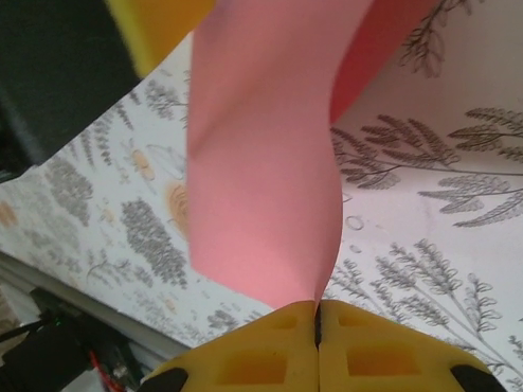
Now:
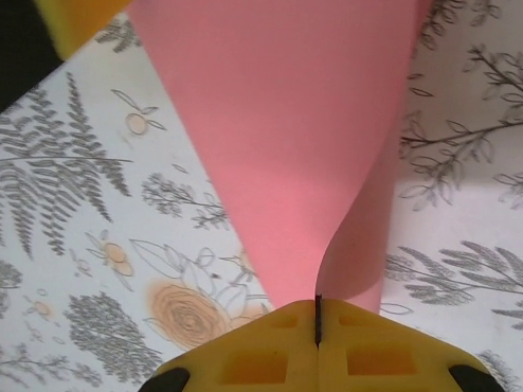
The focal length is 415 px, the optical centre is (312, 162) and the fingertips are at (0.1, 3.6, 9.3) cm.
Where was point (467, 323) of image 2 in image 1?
[400, 209]
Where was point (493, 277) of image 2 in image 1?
[412, 153]
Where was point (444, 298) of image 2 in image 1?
[375, 181]
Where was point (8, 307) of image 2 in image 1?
[90, 216]
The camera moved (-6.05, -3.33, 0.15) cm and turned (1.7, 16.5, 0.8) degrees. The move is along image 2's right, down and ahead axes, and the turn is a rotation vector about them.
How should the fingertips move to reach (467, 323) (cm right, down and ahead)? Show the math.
In image 1: (400, 209)
Lens distortion: small
Without the rotation = (400, 209) rotated by (-1.7, -16.5, -0.8) degrees = (280, 220)
Shift in x = 280 - 467 = -187 px
Pixels from centre = 280 - 312 = -32 px
Depth = (focal length * move right - pixels from centre * move ahead) / shift = (415 * (-6.05) - (-32) * 0.15) / (-187) = (-2510.75 - (-4.8)) / (-187) = -2505.95 / (-187) = 13.4 cm
Right of the camera = (x - centre x) * depth / focal length = (467 - 312) * 13.4 / 415 = 5.0 cm
Down from the camera = (y - centre y) * depth / focal length = (323 - 162) * 13.4 / 415 = 5.2 cm
Offset = (right, down, depth) - fingertips = (5.0, 5.2, 13.4) - (0.1, 3.6, 9.3) = (4.9, 1.6, 4.1) cm
Is that point where the fingertips would close? no
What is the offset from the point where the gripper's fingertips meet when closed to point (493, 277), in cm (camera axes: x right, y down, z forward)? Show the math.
In image 1: (412, 153)
Lens distortion: small
Without the rotation = (412, 153) rotated by (-1.7, -16.5, -0.8) degrees = (291, 165)
Shift in x = 291 - 493 = -202 px
Pixels from centre = 291 - 312 = -21 px
Depth = (focal length * move right - pixels from centre * move ahead) / shift = (415 * (-6.05) - (-21) * 0.15) / (-202) = (-2510.75 - (-3.15)) / (-202) = -2507.6 / (-202) = 12.4 cm
Right of the camera = (x - centre x) * depth / focal length = (493 - 312) * 12.4 / 415 = 5.4 cm
Down from the camera = (y - centre y) * depth / focal length = (277 - 162) * 12.4 / 415 = 3.4 cm
Offset = (right, down, depth) - fingertips = (5.4, 3.4, 12.4) - (0.1, 3.6, 9.3) = (5.3, -0.2, 3.1) cm
Is that point where the fingertips would close? no
